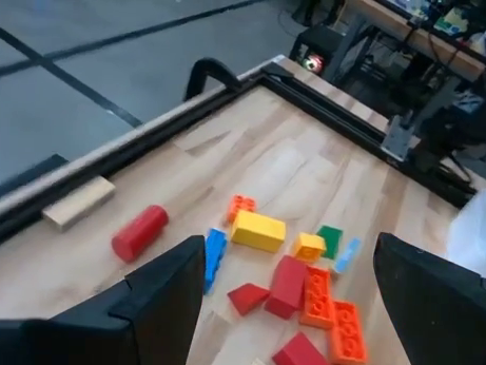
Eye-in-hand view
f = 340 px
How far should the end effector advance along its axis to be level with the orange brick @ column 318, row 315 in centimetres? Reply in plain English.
Roughly 21.2cm ahead of the tips.
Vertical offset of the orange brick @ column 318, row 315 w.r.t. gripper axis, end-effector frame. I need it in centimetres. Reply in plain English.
Roughly 20.1cm down.
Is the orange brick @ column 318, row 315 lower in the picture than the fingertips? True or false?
True.
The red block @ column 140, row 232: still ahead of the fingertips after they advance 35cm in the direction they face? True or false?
false
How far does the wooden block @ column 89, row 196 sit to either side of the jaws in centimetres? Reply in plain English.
About 19.7cm to the left, I think.
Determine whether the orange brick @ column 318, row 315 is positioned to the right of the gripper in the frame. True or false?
true
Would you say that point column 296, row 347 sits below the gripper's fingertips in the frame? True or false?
True.
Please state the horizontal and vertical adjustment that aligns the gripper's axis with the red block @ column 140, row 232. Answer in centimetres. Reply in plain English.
Shift 13.2cm to the left and 10.4cm down.
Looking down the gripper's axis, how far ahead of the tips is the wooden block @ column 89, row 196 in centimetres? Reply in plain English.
Roughly 25.4cm ahead of the tips.
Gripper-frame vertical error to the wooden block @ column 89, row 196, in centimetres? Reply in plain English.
It's 7.6cm down.
